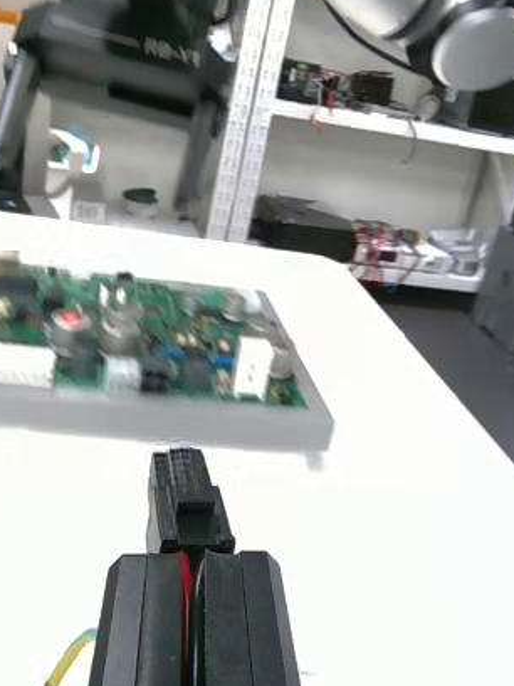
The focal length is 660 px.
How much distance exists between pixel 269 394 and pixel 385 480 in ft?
0.83

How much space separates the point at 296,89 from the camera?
2.42 meters

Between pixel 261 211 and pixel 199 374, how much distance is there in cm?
257.4

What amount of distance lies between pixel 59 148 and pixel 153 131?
0.92 meters

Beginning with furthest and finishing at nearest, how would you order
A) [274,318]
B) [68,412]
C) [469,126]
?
[469,126] > [274,318] > [68,412]

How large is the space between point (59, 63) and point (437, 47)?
0.30 m

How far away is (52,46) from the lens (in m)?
0.32

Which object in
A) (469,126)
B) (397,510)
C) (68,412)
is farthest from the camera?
(469,126)

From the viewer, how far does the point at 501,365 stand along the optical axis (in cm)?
262.7

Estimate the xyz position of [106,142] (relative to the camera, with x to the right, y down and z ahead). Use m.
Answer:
(-0.629, -0.842, 2.662)

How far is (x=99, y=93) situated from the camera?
345 millimetres

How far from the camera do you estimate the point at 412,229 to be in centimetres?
313.9

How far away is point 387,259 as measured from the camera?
282.8cm

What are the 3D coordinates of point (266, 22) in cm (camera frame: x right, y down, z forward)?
(3.5, -110.5, 217.9)

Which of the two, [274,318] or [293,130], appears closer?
[274,318]

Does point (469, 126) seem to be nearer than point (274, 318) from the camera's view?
No

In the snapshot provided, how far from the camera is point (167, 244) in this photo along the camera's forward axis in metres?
0.99

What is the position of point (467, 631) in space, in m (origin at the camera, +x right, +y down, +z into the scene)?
(0.123, 0.168, 0.413)

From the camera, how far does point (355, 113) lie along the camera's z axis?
2.58 m

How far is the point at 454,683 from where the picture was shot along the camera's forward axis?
37.8 centimetres

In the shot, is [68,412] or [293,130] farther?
[293,130]

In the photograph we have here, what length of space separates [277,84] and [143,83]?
2.24 metres

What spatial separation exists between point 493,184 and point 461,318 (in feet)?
2.17
